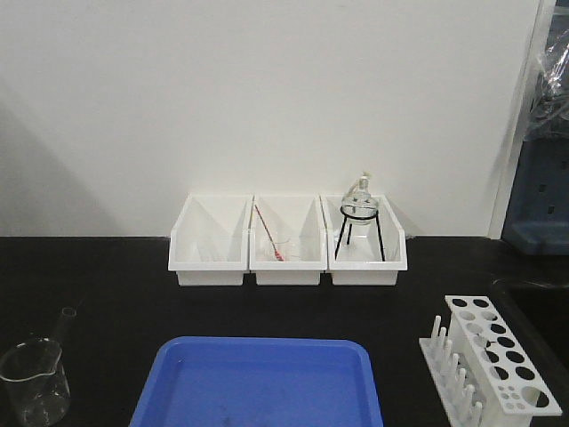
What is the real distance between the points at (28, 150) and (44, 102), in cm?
12.2
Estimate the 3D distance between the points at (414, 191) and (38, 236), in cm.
92.3
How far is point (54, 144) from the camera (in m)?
0.995
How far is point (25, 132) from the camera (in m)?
0.979
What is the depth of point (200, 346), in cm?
71.3
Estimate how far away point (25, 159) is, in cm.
100.5
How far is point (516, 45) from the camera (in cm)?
90.9
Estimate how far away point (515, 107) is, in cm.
95.3
